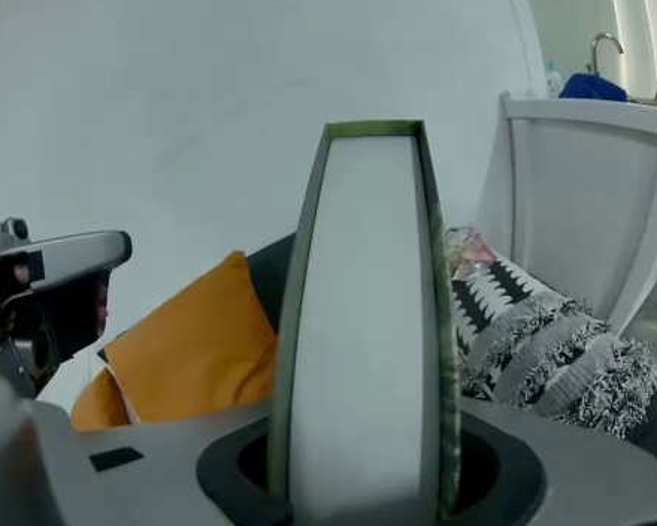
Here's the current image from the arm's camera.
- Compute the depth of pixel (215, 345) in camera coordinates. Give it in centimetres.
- 40.4 centimetres
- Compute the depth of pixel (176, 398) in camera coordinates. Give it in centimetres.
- 39.6 centimetres
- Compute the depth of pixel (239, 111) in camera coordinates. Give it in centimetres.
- 42.6 centimetres
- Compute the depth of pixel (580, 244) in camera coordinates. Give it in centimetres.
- 38.5 centimetres
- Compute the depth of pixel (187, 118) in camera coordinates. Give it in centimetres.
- 41.6 centimetres
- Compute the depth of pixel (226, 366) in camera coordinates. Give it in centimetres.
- 39.1 centimetres
